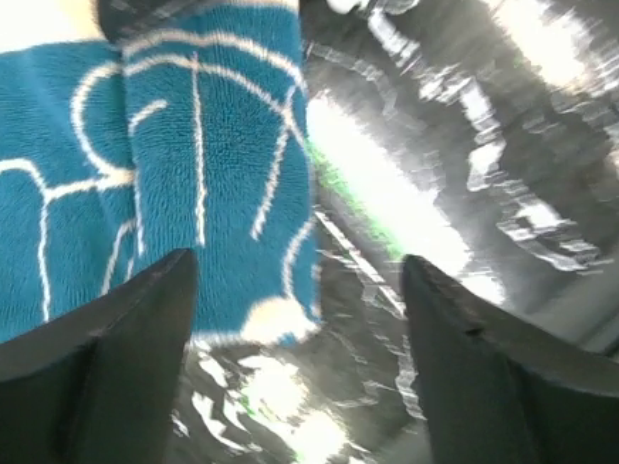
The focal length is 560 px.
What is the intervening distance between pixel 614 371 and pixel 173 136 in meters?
0.172

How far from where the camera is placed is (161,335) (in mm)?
118

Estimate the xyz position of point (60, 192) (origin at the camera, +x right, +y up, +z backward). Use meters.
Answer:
(-0.101, 0.016, -0.222)

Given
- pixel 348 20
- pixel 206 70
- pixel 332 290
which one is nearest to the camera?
pixel 206 70

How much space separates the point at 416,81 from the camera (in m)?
0.247

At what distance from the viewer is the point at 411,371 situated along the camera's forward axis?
0.271 meters

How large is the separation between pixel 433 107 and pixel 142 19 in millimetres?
135

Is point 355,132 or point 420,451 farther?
point 420,451

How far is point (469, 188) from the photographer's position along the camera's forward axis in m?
0.257

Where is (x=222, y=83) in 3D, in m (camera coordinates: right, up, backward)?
(-0.033, 0.057, -0.209)

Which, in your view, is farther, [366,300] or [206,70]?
[366,300]

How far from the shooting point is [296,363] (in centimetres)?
26.6

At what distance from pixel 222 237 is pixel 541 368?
0.151 m

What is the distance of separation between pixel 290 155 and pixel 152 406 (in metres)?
0.123

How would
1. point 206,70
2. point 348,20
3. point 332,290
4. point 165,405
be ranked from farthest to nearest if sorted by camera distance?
point 332,290
point 348,20
point 206,70
point 165,405

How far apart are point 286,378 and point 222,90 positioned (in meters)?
0.138

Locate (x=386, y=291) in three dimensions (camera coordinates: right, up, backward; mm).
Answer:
(36, -28, -263)

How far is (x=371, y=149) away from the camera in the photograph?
0.251 meters

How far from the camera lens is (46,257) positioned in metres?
0.224

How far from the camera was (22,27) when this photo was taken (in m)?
0.210

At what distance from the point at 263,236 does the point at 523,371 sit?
0.147m

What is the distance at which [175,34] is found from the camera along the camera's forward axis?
0.205 meters
